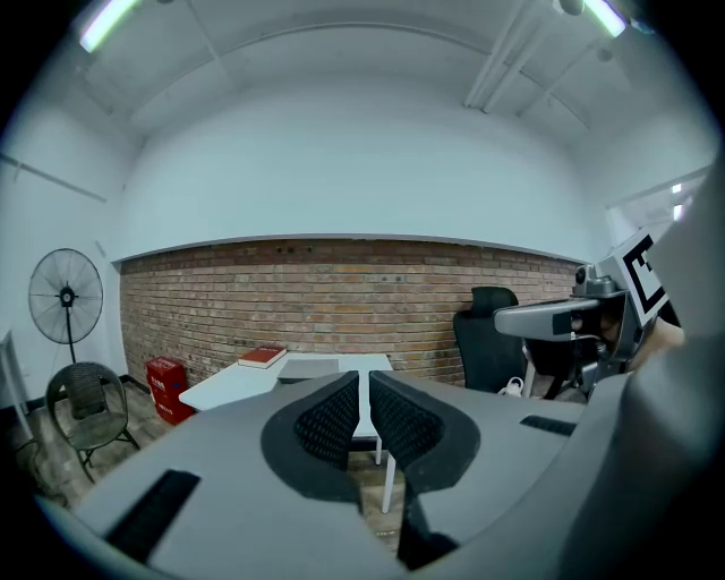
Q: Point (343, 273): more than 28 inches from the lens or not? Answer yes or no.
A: yes
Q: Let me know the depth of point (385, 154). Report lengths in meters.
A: From the lens, point (385, 154) is about 0.841 meters away.
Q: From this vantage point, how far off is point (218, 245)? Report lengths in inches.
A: Point (218, 245) sits 36.6 inches from the camera.
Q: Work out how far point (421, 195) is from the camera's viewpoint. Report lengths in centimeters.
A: Along the camera's viewing axis, point (421, 195) is 85.1 centimeters out.
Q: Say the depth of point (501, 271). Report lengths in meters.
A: Point (501, 271) sits 1.021 meters from the camera.
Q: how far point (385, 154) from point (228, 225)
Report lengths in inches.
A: A string stretched from point (385, 154) to point (228, 225) would measure 39.4 inches.
